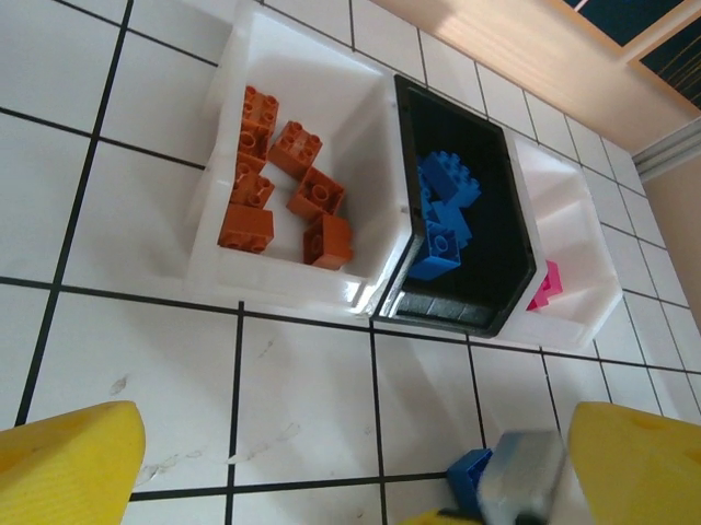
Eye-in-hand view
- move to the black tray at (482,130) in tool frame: Right by 11.2 centimetres, up by 1.1 centimetres and forward by 31.6 centimetres
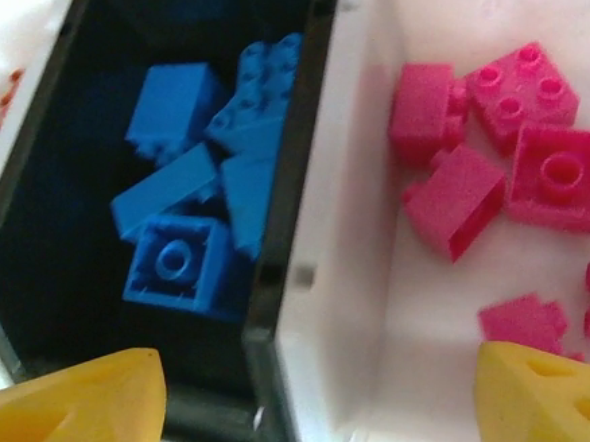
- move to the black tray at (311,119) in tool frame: Left by 0.0 centimetres, up by 1.7 centimetres and forward by 8.3 centimetres
